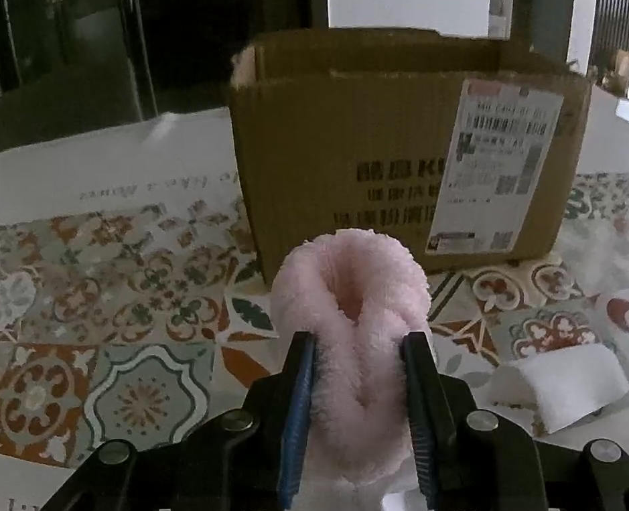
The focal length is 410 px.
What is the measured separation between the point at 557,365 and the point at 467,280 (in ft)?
0.371

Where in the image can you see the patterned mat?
(29, 321)

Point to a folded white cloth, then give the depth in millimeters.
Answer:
(565,384), 182 millimeters

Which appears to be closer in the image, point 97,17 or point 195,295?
point 195,295

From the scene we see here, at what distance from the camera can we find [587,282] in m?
0.275

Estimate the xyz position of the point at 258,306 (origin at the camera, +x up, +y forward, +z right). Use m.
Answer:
(-0.036, 0.293, -0.040)

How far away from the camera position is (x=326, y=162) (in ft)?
0.770

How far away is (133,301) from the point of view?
0.305 meters

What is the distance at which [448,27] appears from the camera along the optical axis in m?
1.272

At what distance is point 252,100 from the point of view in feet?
0.685

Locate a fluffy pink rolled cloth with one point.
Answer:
(357, 321)

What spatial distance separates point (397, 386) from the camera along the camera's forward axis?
108mm

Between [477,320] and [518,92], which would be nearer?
[518,92]

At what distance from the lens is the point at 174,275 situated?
326mm

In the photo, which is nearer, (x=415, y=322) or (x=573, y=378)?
(x=415, y=322)

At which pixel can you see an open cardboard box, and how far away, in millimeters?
(404,145), 230 millimeters

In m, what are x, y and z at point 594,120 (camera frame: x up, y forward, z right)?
(0.226, 0.547, 0.465)

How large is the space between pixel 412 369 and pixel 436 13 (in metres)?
1.500

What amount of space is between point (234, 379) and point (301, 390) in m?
0.166

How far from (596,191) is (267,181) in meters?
0.367

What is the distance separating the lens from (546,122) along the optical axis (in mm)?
223
